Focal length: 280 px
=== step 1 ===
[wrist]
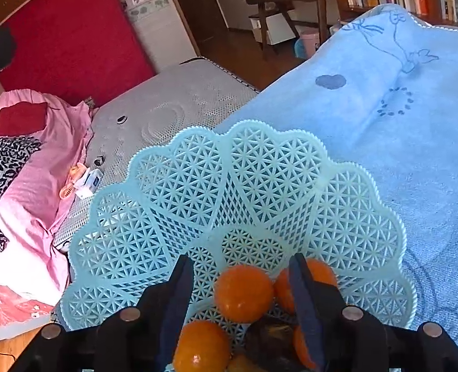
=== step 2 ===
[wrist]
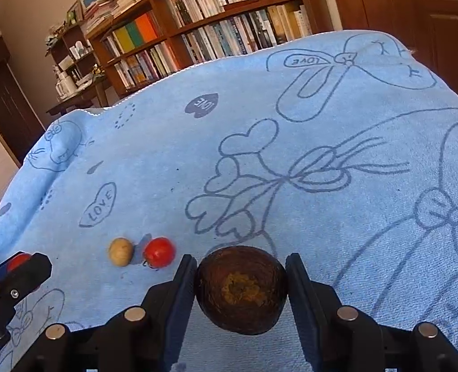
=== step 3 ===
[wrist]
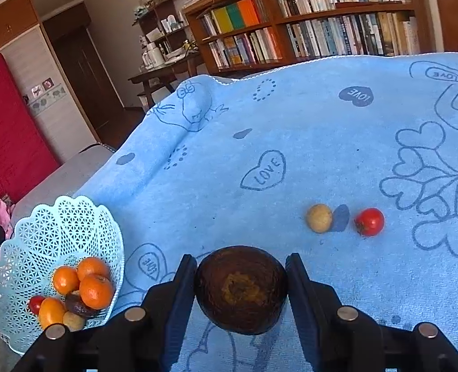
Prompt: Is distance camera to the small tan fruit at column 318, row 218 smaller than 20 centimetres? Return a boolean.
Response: false

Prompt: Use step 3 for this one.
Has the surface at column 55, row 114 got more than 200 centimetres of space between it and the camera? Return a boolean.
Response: true

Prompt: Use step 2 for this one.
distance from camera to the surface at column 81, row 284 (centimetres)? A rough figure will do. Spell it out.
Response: twenty-six centimetres

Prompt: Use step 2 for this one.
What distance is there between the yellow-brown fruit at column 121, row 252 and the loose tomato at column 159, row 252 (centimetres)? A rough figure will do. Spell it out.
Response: five centimetres

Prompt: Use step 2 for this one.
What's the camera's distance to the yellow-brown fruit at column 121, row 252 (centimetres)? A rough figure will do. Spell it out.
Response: twenty-five centimetres

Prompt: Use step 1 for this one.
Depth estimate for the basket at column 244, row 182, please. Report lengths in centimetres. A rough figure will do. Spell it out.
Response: twenty-one centimetres

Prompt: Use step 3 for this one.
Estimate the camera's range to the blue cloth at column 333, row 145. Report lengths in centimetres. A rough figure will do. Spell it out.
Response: thirty-five centimetres

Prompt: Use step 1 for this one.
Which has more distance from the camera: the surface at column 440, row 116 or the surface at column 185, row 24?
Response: the surface at column 185, row 24

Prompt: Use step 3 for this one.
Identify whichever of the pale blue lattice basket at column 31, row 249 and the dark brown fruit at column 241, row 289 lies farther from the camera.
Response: the pale blue lattice basket

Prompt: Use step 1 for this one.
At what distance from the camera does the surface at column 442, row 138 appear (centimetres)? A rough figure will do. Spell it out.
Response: twenty-two centimetres

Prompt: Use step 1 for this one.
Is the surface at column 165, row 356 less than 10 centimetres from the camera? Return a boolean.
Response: true

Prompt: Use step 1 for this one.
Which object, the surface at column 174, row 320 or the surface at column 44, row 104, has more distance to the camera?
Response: the surface at column 44, row 104

